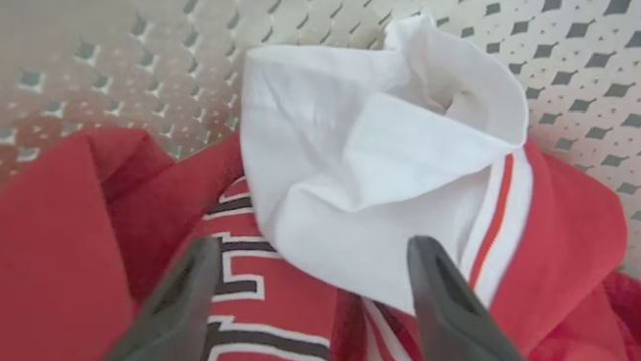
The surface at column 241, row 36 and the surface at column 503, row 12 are 9 cm apart.
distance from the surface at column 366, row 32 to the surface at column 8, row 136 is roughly 13 cm
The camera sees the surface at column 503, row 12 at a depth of 18 cm.
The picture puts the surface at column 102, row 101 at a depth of 14 cm.
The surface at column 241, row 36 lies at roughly 16 cm from the camera.
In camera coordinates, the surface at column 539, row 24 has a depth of 17 cm.
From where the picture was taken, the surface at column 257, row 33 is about 16 cm away.
